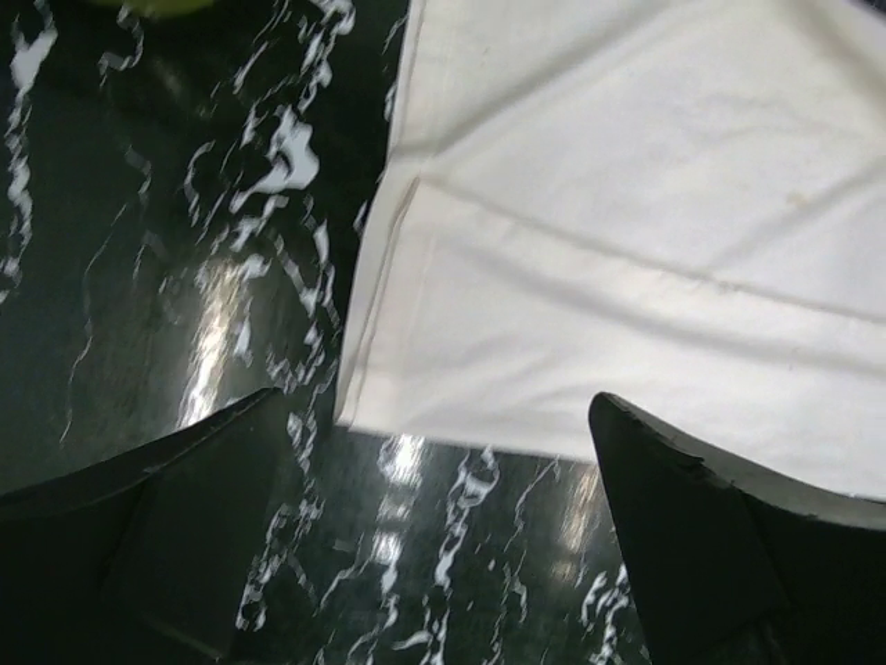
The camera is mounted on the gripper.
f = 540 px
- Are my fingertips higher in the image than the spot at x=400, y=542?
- Yes
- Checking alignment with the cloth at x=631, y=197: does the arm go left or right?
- Right
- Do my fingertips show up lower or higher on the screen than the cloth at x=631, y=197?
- Lower
